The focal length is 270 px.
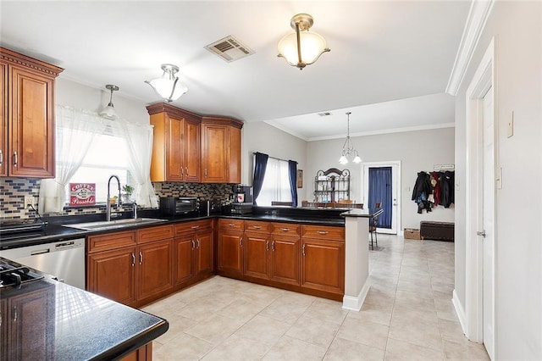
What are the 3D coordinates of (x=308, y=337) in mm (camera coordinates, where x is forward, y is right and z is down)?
(2322, 325, 1354)

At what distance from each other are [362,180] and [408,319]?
5.13 metres

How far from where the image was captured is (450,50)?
2273 millimetres

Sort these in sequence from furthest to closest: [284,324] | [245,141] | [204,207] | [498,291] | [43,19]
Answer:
[245,141] > [204,207] > [284,324] > [43,19] > [498,291]

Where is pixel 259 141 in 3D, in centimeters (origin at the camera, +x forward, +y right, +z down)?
(570, -24, -83)

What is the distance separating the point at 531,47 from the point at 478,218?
1.57 metres

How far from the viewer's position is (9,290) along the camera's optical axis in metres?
1.00

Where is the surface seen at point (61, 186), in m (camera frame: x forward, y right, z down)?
(2.77, -2.16, 0.06)

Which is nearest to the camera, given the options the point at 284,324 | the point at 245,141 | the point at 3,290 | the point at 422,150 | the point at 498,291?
the point at 3,290

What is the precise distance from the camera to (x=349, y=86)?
307cm

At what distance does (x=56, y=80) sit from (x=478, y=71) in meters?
3.81

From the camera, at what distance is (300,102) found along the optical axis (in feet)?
12.0

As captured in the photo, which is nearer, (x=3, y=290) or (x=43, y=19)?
(x=3, y=290)

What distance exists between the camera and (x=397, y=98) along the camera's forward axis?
3.48m

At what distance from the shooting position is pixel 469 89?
228 centimetres

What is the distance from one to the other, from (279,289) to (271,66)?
102 inches

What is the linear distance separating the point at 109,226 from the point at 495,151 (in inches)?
130

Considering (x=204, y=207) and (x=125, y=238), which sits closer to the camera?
(x=125, y=238)

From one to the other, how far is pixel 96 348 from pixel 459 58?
3074 mm

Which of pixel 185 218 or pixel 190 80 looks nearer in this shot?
pixel 190 80

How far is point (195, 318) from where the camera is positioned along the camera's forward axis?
104 inches

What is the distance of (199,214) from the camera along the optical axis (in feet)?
13.2

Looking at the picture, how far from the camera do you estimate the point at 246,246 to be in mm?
3627
